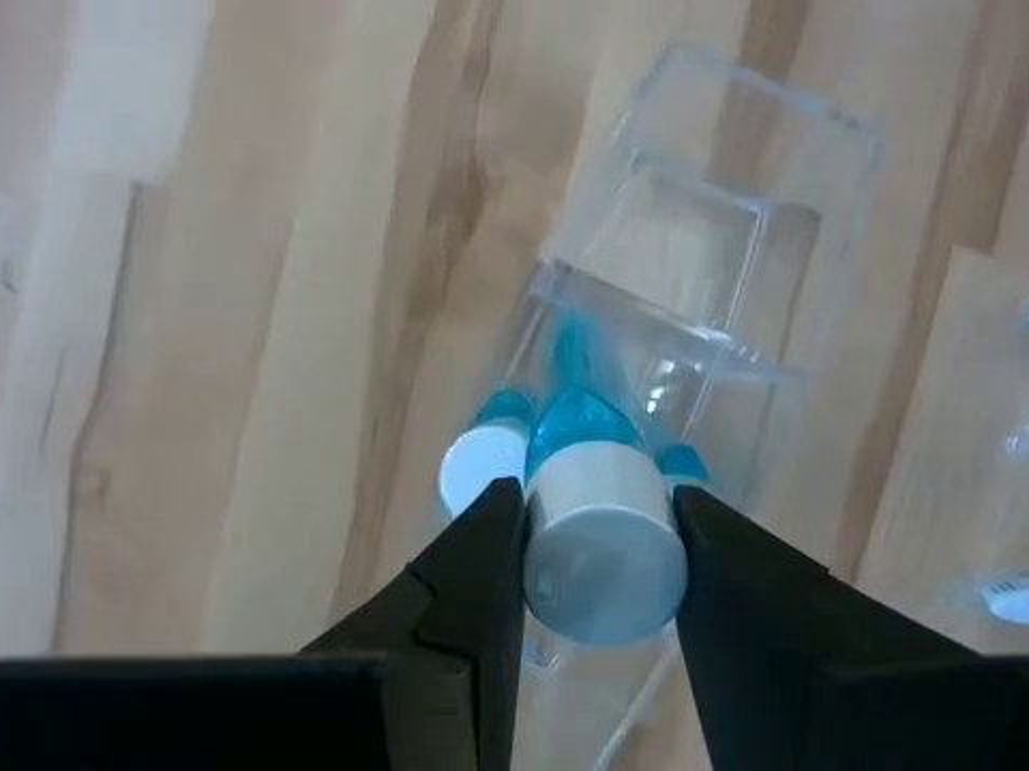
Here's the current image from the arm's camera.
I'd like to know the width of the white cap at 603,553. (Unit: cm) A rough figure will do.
2 cm

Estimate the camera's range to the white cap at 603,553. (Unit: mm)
88 mm

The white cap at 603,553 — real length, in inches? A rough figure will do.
1 in

